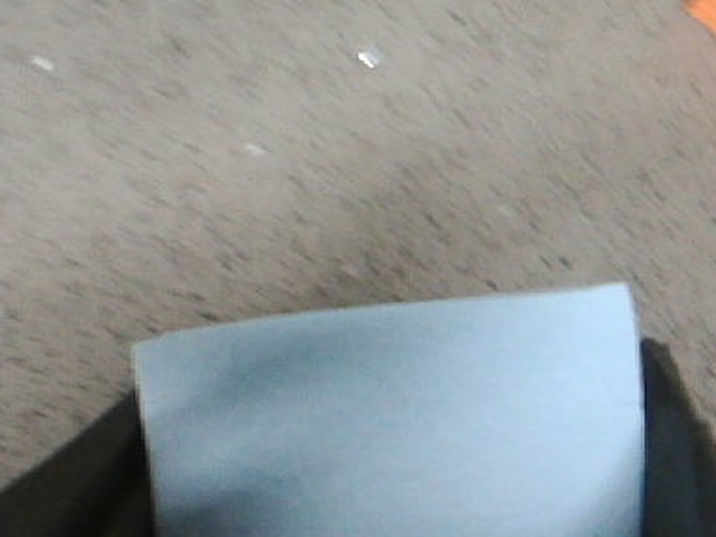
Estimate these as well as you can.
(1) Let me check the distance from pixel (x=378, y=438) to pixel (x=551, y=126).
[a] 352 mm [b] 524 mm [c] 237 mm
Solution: c
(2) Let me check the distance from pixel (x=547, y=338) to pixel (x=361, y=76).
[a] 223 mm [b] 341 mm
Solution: a
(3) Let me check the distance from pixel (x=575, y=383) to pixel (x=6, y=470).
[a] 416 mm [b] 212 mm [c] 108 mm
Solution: b
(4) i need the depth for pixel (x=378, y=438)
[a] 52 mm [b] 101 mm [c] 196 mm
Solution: b
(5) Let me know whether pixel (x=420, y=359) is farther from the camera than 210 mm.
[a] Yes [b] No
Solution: b
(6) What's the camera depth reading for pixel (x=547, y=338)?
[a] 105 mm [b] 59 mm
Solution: a
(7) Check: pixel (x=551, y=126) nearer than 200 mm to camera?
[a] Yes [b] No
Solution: b
